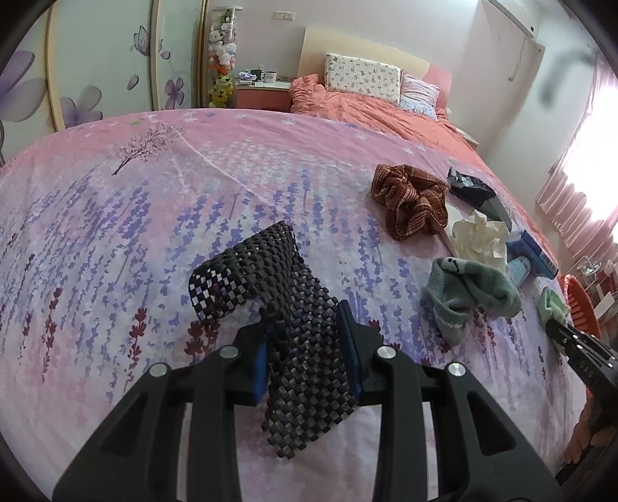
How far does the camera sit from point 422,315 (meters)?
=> 0.152 meters
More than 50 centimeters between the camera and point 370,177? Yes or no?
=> no
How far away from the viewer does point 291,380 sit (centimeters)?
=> 9.6 centimeters
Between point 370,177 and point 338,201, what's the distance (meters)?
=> 0.070 meters
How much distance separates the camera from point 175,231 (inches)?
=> 6.4 inches
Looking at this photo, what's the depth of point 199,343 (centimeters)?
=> 11.6 centimeters
